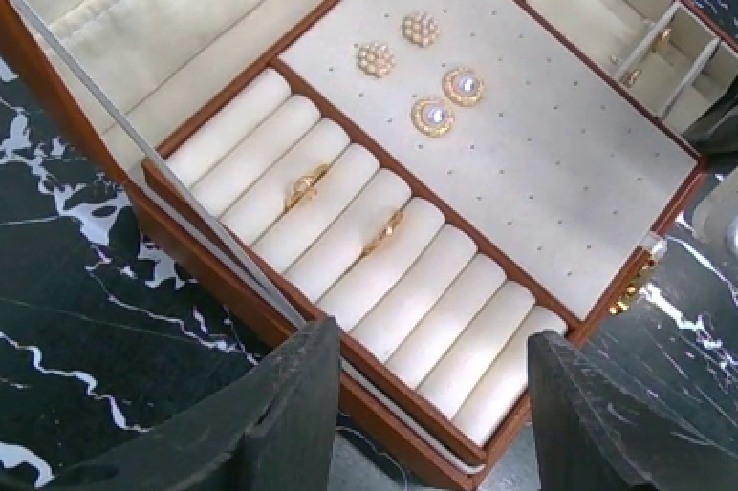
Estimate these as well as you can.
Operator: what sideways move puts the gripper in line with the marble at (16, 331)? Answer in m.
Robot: Looks like 0.17 meters left.
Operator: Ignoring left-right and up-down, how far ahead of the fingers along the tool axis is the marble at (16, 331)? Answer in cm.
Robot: 9 centimeters ahead.
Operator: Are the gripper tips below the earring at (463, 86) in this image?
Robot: Yes.
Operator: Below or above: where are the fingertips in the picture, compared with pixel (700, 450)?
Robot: In the picture, the fingertips are above pixel (700, 450).
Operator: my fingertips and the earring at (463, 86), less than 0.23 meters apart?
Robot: yes
